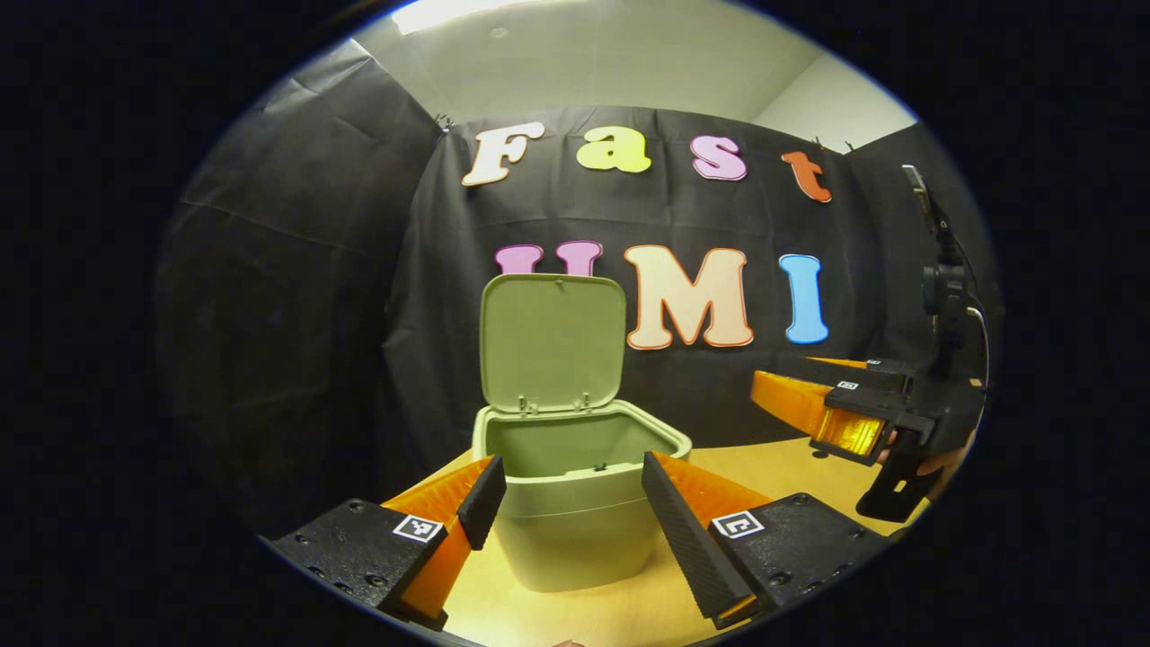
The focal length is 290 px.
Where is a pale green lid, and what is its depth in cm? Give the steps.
Position in the image: (552, 317)
Edges: (481, 342), (623, 342)
Apparent size = 623 - 481 = 142 px
Real size ≈ 19.2 cm
Depth = focal length * real size / apparent size = 290 * 19.2 / 142 = 39.2 cm
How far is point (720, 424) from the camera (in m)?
0.715
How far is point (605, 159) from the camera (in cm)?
74.6
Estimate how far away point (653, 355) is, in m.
0.728
